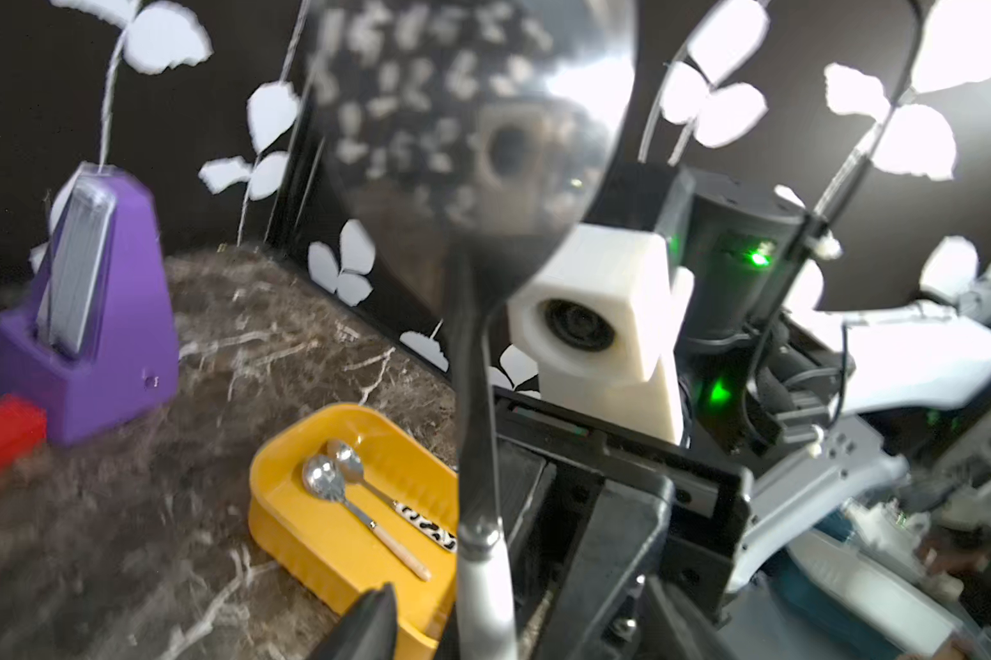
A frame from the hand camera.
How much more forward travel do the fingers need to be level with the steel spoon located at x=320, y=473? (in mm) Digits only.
286
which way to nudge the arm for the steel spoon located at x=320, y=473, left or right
left
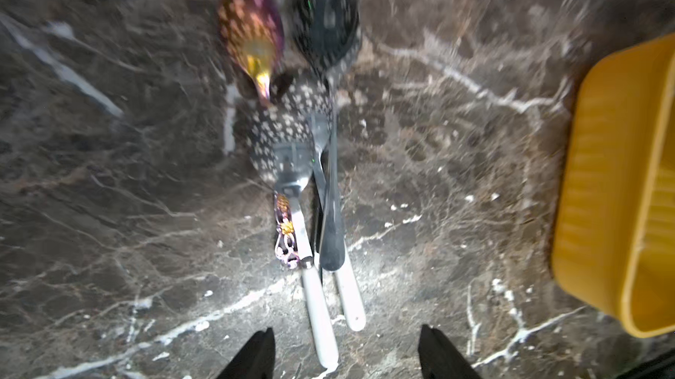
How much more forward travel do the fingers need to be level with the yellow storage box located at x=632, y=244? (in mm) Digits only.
97
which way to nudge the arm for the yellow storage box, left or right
right
